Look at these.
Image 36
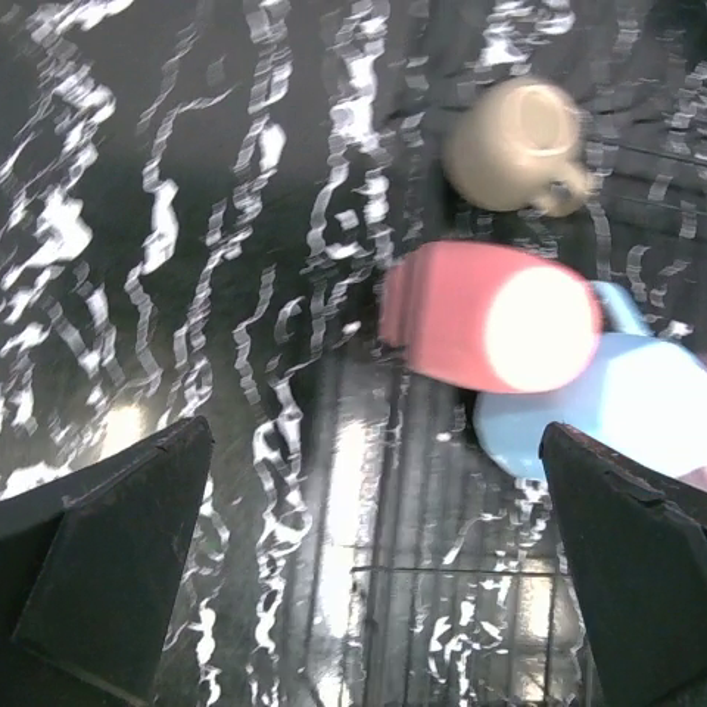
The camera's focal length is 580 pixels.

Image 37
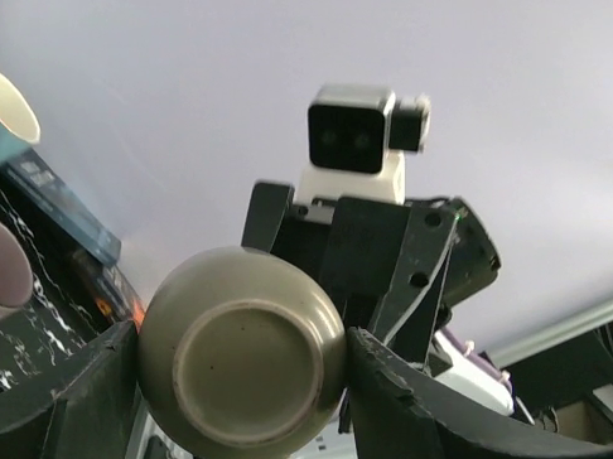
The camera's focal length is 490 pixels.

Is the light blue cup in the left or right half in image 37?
left
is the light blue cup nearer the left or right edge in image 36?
right
